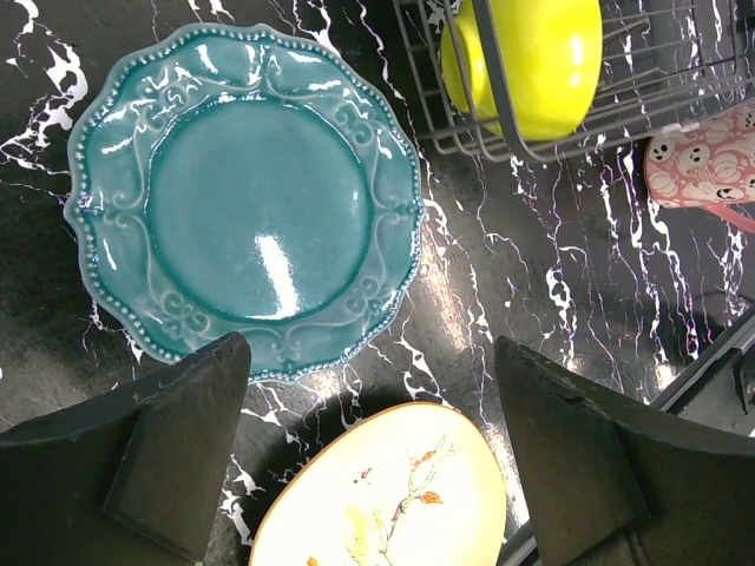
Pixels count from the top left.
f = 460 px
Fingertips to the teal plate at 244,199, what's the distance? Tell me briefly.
Approximately 16 cm.
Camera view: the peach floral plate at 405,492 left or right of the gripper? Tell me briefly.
The peach floral plate at 405,492? right.
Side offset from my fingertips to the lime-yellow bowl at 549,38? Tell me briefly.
Approximately 9 cm to the right.
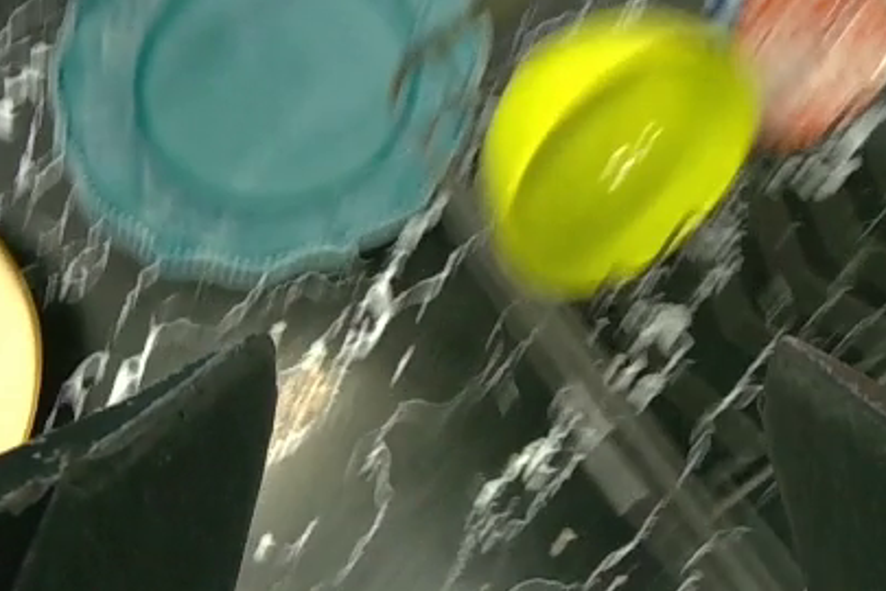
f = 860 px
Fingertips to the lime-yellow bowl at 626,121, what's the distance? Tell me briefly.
Approximately 17 cm.
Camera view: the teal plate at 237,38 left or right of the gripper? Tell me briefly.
The teal plate? left.
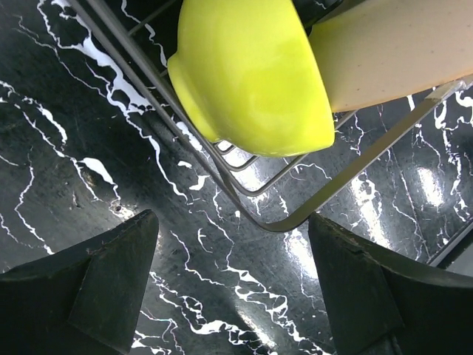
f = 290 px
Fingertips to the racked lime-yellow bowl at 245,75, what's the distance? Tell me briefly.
Approximately 7 cm.
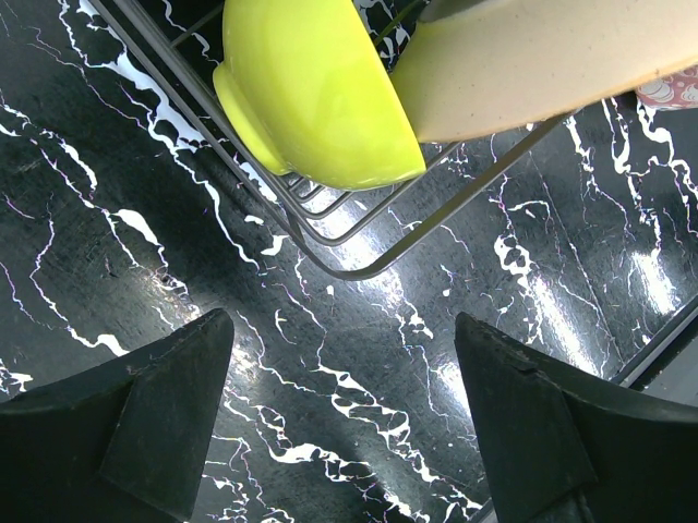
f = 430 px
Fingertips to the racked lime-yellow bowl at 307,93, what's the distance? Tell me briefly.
Approximately 8 cm.
